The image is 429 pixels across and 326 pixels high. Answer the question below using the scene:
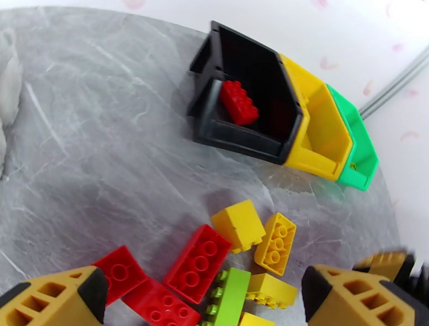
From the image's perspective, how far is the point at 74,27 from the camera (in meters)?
0.259

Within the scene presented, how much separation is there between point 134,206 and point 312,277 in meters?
0.160

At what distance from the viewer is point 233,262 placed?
216 millimetres

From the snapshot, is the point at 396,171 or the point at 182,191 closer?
the point at 182,191

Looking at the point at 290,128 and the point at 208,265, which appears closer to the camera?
the point at 208,265

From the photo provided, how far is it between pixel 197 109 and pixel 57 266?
0.713 ft

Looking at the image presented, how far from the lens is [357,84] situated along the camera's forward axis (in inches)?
22.76

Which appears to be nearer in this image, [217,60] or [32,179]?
[32,179]

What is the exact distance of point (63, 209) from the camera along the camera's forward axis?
16.1 cm

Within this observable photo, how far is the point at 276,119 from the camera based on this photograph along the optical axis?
293 millimetres

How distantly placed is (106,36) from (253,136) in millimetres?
262

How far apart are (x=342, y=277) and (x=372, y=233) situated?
435 mm

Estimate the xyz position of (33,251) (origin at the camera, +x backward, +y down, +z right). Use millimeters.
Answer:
(-130, 71, -147)

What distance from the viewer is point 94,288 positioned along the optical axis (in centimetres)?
7.5

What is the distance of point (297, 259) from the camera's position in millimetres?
255

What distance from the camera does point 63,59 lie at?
0.227 metres

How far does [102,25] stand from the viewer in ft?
0.949

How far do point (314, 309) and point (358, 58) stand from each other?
2.136 feet

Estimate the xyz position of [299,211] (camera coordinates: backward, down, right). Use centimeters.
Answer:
(-29.4, 6.5, 11.5)

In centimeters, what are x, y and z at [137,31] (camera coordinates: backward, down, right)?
(-31.7, -21.6, -12.4)

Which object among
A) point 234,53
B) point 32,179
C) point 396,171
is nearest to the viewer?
point 32,179

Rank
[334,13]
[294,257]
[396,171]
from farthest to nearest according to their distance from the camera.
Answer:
[396,171], [334,13], [294,257]

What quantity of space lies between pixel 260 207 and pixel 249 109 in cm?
12.7
